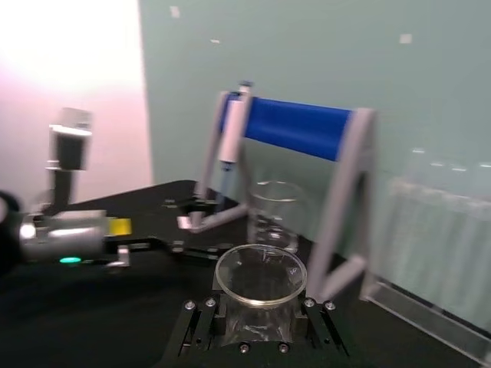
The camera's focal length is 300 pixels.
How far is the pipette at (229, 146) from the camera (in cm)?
53.7
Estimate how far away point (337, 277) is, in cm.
46.6
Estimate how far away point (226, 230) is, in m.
0.614
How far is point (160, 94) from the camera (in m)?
0.920
